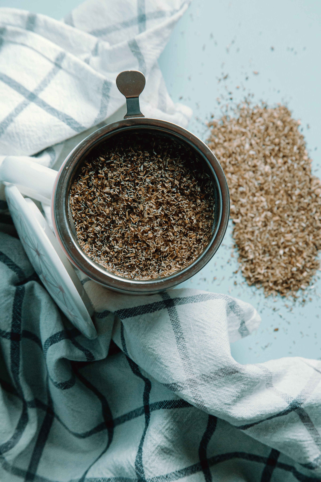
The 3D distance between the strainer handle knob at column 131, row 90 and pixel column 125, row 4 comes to 10 centimeters.
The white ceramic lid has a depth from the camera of 21 centimeters.
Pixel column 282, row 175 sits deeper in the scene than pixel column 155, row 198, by 8 centimeters.
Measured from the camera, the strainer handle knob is 21 centimeters away.
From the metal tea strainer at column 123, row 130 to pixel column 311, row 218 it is 15 centimeters.
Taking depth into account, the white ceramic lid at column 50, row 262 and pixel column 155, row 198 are 6 centimeters apart.
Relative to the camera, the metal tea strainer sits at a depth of 21 centimeters.
